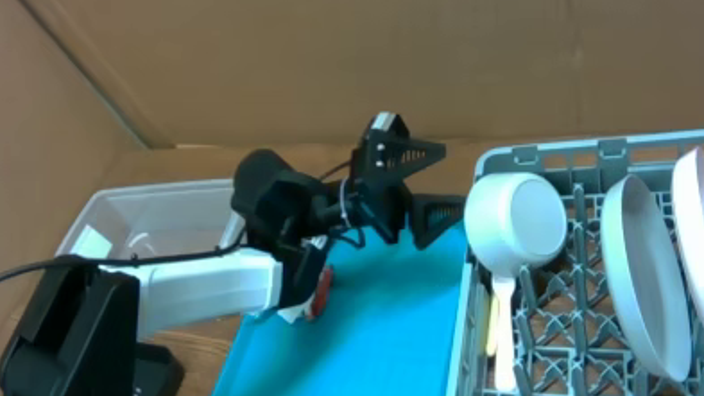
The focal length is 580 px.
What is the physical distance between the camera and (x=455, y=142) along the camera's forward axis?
883 millimetres

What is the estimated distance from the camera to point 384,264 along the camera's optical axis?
0.780 meters

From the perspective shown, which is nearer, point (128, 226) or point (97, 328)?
point (97, 328)

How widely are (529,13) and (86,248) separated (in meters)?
0.751

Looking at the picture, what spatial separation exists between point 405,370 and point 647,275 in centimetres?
28.0

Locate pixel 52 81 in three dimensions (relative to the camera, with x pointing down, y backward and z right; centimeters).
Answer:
(-21.8, -109.7, -56.1)

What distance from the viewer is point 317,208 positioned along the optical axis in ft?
2.048

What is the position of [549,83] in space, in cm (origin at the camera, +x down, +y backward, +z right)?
(-14.7, -75.7, 25.3)

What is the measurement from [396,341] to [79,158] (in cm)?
78.4

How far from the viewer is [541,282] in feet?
2.162

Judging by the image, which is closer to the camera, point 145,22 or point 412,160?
point 412,160

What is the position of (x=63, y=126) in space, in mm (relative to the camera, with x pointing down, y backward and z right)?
(-136, -1115, -552)

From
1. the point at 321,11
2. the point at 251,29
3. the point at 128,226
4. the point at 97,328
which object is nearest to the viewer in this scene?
the point at 97,328

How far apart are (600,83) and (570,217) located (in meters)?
0.174

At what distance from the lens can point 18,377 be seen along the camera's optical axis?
43.1 cm

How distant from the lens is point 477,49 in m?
0.753

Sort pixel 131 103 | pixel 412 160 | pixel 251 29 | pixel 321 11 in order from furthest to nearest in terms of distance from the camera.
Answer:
pixel 131 103 → pixel 251 29 → pixel 321 11 → pixel 412 160

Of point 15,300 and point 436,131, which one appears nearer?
point 436,131

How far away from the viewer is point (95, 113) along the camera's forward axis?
3.878ft

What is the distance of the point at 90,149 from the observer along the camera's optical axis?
1172 millimetres

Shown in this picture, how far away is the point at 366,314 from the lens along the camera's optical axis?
737 millimetres

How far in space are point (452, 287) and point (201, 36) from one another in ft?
1.783

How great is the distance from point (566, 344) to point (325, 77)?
20.17 inches
